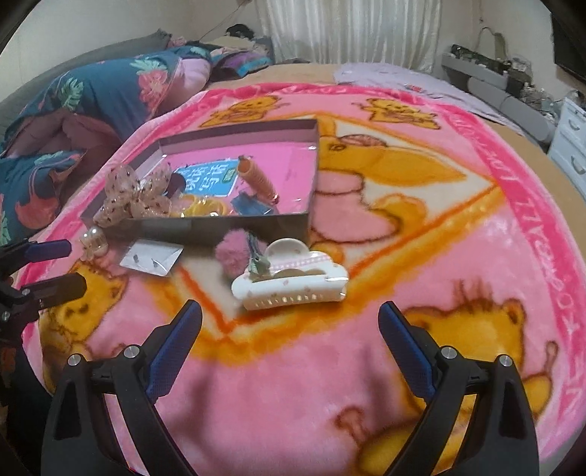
does the pink pompom at (231, 252) sit further than 0.098 m away from the lens
1: Yes 2: No
1: Yes
What is the distance between the camera and pixel (347, 208)?
1: 0.74 m 2: 0.41 m 3: 0.13 m 4: 0.23 m
4: 0.23 m
At what distance from the camera does the pink bear blanket at (480, 227) appear?
1: 0.31 m 2: 0.79 m 3: 0.49 m 4: 0.19 m
4: 0.19 m
Which lies at the greater depth: the shallow grey box at (216, 221) or pixel (392, 159)?
1: pixel (392, 159) 2: the shallow grey box at (216, 221)
1: pixel (392, 159)
If I'm looking through this camera, how far away is the pearl clip at (93, 241)?
1: 0.33 m 2: 0.20 m
2: 0.20 m
Quick one: depth of the orange clip at (260, 179)?
1: 0.19 m 2: 0.39 m
1: 0.19 m
From where this photo was taken, how far away is the beige spotted bow at (133, 198)?
1: 0.19 m 2: 0.29 m
1: 0.19 m
